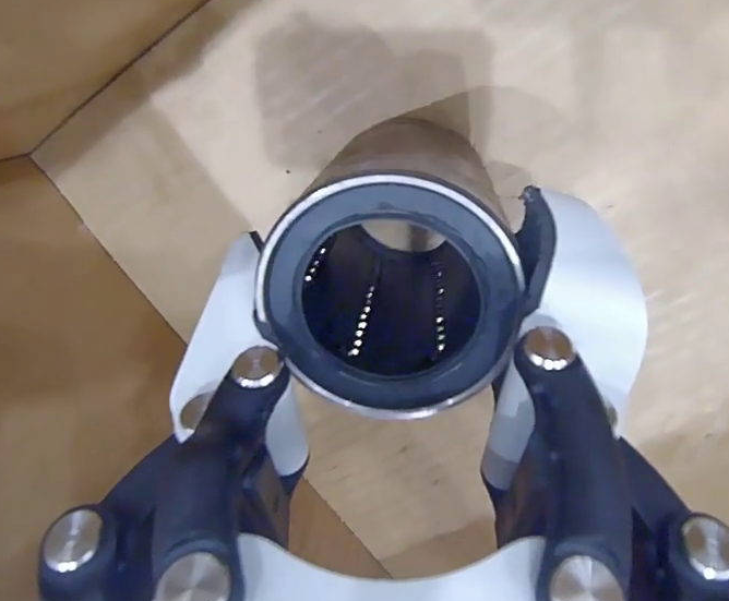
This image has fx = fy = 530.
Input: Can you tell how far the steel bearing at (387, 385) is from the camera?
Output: Roughly 10.0 cm
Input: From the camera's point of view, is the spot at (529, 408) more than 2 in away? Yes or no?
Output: Yes
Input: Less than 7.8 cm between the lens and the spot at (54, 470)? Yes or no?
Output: No
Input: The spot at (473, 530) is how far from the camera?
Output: Roughly 21.8 cm
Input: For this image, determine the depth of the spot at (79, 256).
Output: Roughly 17.1 cm
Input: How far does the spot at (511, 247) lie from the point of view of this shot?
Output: Roughly 8.9 cm
